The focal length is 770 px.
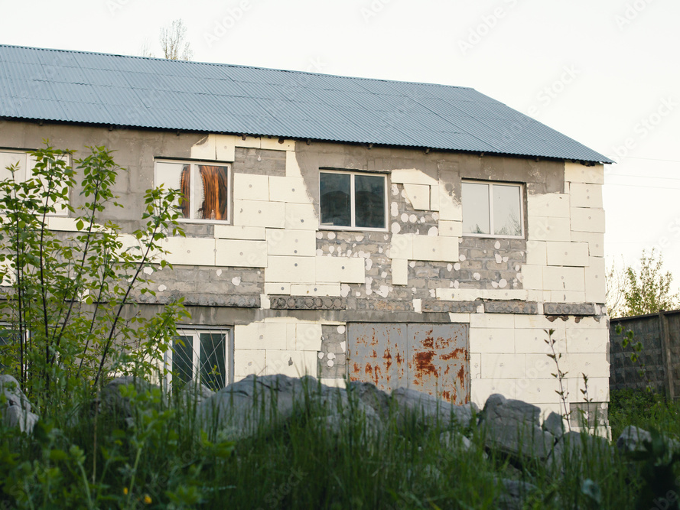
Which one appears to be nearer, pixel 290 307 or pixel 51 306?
pixel 51 306

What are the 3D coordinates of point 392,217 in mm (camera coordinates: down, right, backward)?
(-581, 806, -11947)

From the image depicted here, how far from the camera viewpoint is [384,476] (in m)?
4.08

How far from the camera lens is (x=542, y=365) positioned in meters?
12.2

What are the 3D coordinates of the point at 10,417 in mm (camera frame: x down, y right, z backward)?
(1006, -2035, -4713)

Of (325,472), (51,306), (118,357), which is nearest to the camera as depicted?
(325,472)

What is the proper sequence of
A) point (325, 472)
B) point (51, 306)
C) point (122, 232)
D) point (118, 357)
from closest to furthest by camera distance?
1. point (325, 472)
2. point (118, 357)
3. point (51, 306)
4. point (122, 232)

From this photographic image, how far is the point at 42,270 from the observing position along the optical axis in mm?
6013

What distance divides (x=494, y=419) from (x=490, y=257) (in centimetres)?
727

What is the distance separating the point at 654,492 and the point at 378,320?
7762mm

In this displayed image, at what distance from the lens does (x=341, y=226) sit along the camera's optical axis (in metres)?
11.8

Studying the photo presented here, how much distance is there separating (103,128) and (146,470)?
795 cm

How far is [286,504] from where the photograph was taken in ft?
13.3

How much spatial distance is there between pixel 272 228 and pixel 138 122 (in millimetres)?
2459

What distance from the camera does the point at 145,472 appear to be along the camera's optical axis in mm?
3904

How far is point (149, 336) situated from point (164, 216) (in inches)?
39.0

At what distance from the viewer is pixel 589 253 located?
508 inches

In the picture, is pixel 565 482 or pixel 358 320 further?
pixel 358 320

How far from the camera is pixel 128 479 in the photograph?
4.05 metres

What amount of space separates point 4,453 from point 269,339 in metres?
7.39

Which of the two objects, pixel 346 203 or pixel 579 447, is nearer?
pixel 579 447

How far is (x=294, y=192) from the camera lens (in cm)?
1159

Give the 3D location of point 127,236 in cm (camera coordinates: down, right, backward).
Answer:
(-26, -300, -1081)
